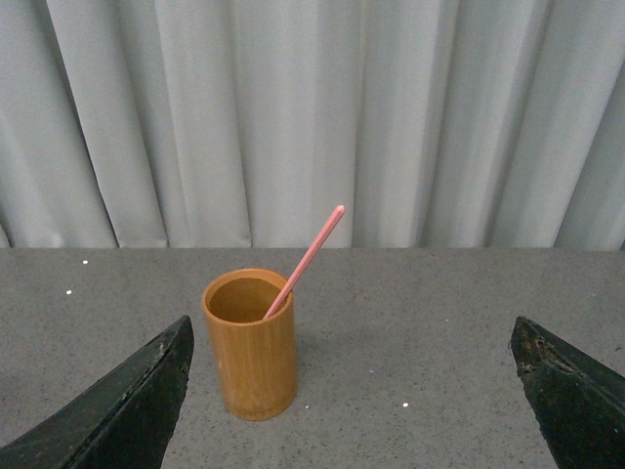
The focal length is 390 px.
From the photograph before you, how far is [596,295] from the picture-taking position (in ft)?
1.807

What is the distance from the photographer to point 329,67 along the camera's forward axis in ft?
1.665

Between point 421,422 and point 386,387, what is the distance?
50mm

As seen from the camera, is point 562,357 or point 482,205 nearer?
point 562,357

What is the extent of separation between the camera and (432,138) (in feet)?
1.909

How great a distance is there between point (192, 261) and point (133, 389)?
565 millimetres

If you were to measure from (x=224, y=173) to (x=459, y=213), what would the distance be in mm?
395

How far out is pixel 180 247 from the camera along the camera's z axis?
661mm

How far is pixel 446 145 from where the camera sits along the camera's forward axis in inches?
24.19

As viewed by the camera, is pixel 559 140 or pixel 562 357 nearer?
pixel 562 357

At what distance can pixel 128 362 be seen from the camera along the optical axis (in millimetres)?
80

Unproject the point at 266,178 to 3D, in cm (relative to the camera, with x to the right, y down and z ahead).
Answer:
(-7.3, -9.5, 60.4)

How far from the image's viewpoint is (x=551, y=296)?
547 millimetres

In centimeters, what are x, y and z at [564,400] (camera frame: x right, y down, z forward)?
(5.3, 3.4, 8.0)

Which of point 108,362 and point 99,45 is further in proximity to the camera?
point 99,45

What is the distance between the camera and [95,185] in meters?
0.597

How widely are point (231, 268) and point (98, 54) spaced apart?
334 mm

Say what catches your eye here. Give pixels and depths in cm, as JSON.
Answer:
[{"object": "holder", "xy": [251, 342], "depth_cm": 32.6}, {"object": "chopstick", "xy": [308, 260], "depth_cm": 33.2}]
